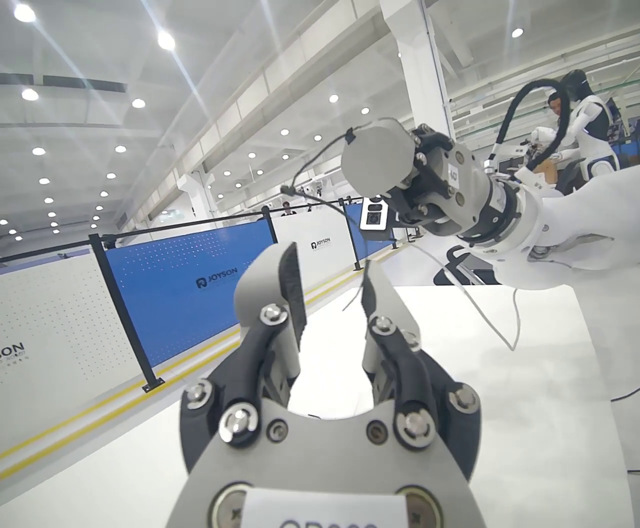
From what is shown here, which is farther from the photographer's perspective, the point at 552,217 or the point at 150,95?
the point at 150,95

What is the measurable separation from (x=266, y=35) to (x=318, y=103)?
5.289 feet

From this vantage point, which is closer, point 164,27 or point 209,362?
point 209,362

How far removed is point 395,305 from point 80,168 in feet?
22.47

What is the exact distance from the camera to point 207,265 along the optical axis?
1.97m

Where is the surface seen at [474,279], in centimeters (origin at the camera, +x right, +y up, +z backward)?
(60.5, -6.2, -95.9)

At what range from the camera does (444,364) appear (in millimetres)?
364

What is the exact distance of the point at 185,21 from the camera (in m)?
3.52

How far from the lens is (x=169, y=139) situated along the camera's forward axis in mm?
4998

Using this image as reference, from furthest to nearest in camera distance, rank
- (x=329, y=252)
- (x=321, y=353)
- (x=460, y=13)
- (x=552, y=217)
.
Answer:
1. (x=460, y=13)
2. (x=329, y=252)
3. (x=321, y=353)
4. (x=552, y=217)

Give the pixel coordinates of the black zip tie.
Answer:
(286, 191)

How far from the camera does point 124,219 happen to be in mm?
6305

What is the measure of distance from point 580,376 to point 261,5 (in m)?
5.83

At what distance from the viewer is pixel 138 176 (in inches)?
221.39

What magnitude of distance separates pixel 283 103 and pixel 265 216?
4147 millimetres

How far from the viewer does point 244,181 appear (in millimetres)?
6404

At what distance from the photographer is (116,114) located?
4.07 m

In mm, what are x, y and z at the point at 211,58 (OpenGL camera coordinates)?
(-2126, 3825, -4234)
